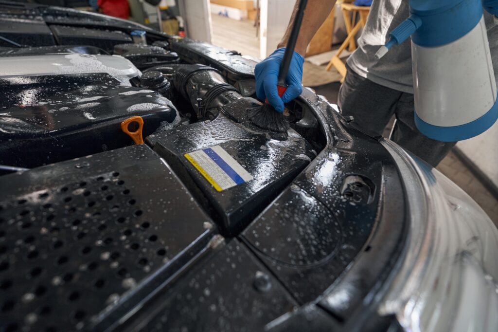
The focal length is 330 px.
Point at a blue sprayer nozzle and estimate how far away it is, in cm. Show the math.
Position in the image: (400, 34)
Endpoints: (375, 57), (419, 17)
Span in pixels = √((419 - 375)² + (57 - 17)²) = 59 px
Actual span ≈ 8.6 cm
Distance = focal length · actual span / span in pixels = 330 · 8.6 / 59 = 48.1 cm
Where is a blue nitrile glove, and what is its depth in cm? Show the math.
Position in the image: (272, 78)
Endpoints: (270, 103), (285, 48)
Span in pixels = √((285 - 270)² + (103 - 48)²) = 57 px
Actual span ≈ 10.9 cm
Distance = focal length · actual span / span in pixels = 330 · 10.9 / 57 = 63.1 cm
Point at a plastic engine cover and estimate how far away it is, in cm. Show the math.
Position in the image: (246, 152)
Endpoints: (149, 141), (299, 171)
Span in pixels = √((299 - 149)² + (171 - 141)²) = 153 px
Actual span ≈ 23.2 cm
Distance = focal length · actual span / span in pixels = 330 · 23.2 / 153 = 50.0 cm
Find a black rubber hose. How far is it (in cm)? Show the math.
Position in the image: (204, 87)
Endpoints: (174, 74), (240, 98)
Span in pixels = √((240 - 174)² + (98 - 74)²) = 70 px
Actual span ≈ 15.1 cm
Distance = focal length · actual span / span in pixels = 330 · 15.1 / 70 = 71.2 cm
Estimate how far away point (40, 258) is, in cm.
34.0
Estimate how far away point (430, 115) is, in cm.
54.8
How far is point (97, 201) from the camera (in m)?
0.396
